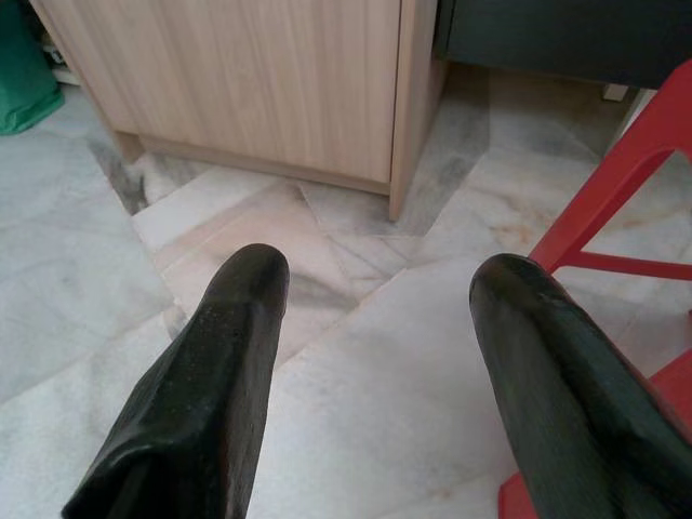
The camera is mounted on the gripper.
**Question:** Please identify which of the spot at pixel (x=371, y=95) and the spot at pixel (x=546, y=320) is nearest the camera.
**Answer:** spot at pixel (x=546, y=320)

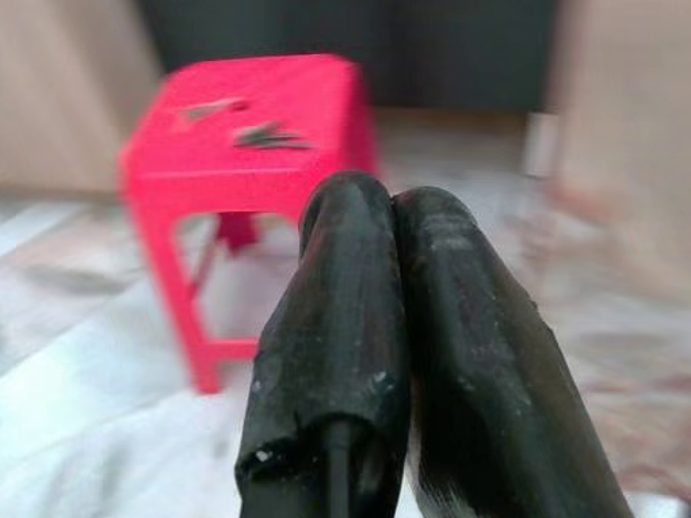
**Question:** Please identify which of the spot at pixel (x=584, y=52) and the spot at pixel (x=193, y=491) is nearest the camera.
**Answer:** spot at pixel (x=584, y=52)

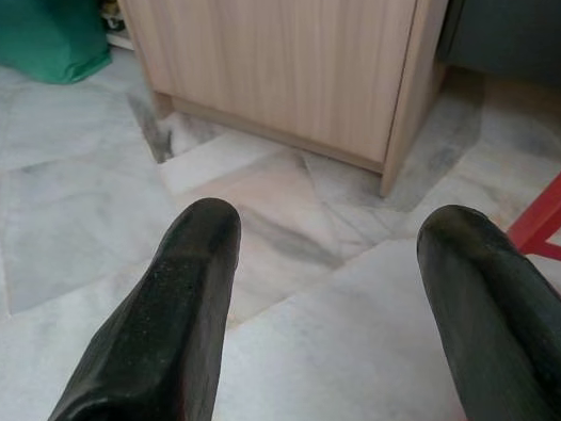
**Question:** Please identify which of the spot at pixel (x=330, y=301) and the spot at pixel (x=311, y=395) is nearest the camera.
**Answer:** spot at pixel (x=311, y=395)

